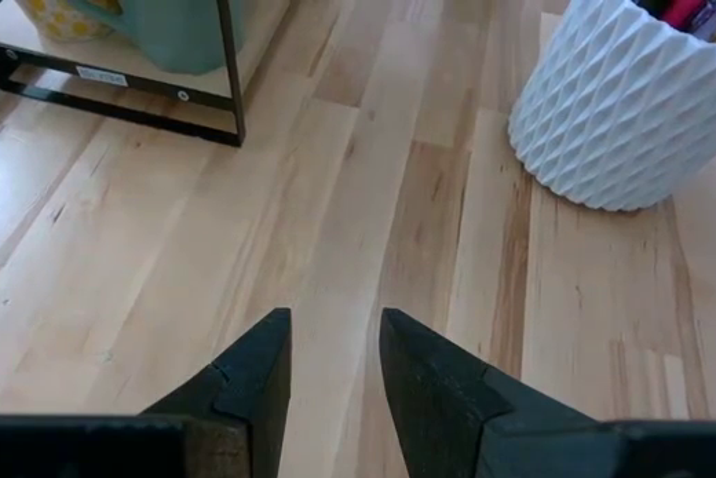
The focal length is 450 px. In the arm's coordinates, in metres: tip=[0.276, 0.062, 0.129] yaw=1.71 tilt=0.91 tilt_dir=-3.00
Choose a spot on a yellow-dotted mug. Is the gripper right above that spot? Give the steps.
Yellow-dotted mug: at (65, 25)
Spot straight below the gripper: (322, 433)
Gap right in the picture: about -0.168 m
Gap up in the picture: about 0.240 m
Picture right, in the arm's axes = (cos(yaw), sin(yaw)) = (cos(1.71), sin(1.71)) = (-0.139, 0.990)
Picture up, in the arm's axes = (-sin(yaw), cos(yaw)) = (-0.990, -0.139)
Move = gap right * picture right + gap up * picture up = -0.168 * (-0.139, 0.990) + 0.240 * (-0.990, -0.139) = (-0.214, -0.200) m
New position = tip + move = (0.276, 0.062) + (-0.214, -0.200) = (0.062, -0.138) m
Length of the move = sqrt((-0.214)^2 + (-0.200)^2) = 0.293 m
Lined up (within 0.02 m)? 0.293 >= 0.02, so no
